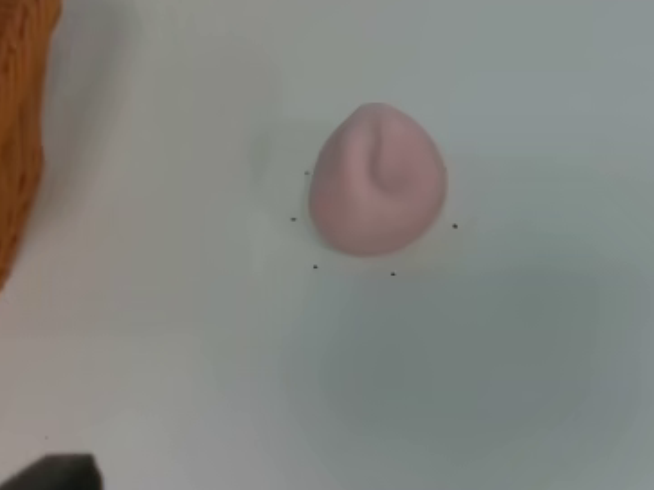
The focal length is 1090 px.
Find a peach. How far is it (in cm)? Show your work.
Pixel: (377, 179)
Edges: (322, 239), (428, 133)
Apparent span = √((428 − 322)² + (239 − 133)²) = 150 px
Actual span ≈ 6.7 cm
Distance from the camera = focal length × actual span ÷ apparent span = 1090 × 6.7 ÷ 150 = 48.7 cm
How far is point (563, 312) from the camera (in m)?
0.471
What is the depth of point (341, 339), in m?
0.461
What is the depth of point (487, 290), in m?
0.479
